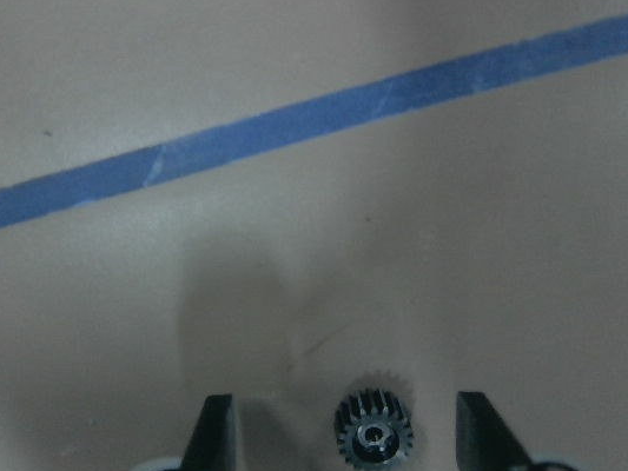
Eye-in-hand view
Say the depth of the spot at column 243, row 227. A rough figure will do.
15 cm
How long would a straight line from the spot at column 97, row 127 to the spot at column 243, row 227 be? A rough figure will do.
5 cm
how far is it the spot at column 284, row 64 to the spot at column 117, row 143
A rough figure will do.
5 cm
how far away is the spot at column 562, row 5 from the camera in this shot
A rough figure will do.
14 cm
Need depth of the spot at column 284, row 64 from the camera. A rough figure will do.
14 cm
